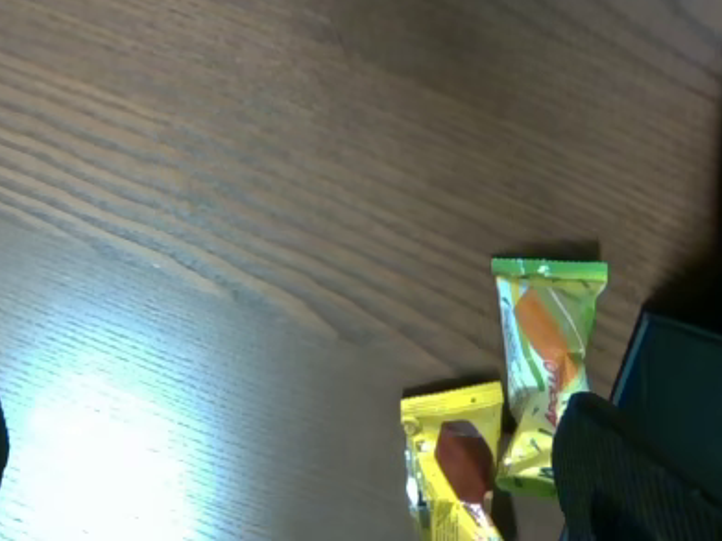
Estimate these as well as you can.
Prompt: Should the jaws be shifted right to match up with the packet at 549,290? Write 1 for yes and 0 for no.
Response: 1

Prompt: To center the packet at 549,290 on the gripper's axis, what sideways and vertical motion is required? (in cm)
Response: Right: 14.1cm; down: 10.1cm.

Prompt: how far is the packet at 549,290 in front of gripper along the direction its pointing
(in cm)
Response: 18.8cm.

